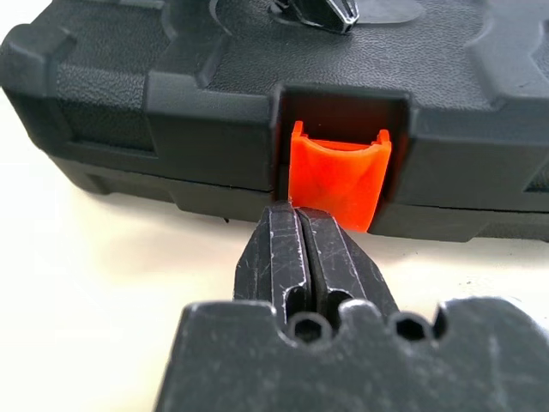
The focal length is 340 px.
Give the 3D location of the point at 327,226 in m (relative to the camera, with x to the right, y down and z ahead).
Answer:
(0.013, 0.005, 0.082)

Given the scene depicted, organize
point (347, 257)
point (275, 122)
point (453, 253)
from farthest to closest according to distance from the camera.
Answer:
point (453, 253) → point (275, 122) → point (347, 257)

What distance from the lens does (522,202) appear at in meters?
0.102

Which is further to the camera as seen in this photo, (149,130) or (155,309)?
(155,309)

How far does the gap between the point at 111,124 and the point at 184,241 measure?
0.184 feet

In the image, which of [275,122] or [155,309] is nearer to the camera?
[275,122]

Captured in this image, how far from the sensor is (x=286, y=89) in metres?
0.092

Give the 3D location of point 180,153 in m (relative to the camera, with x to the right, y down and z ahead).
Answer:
(-0.027, -0.015, 0.102)

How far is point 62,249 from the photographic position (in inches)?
5.41

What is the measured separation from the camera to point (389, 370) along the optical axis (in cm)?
3.8

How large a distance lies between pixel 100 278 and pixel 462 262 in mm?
143

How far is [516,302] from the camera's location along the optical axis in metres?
0.124

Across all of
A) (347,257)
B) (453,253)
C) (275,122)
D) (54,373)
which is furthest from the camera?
(453,253)

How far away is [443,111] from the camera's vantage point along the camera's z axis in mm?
87

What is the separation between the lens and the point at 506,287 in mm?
128

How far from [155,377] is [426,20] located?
0.151 meters

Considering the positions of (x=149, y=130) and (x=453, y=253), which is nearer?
(x=149, y=130)

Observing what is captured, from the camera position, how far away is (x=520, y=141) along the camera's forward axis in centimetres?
8.6

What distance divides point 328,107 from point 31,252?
0.429 feet

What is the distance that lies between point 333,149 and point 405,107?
0.071 feet

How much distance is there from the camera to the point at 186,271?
131 mm

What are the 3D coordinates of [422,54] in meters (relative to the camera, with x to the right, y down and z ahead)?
(0.046, -0.045, 0.102)

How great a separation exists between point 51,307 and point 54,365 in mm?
21
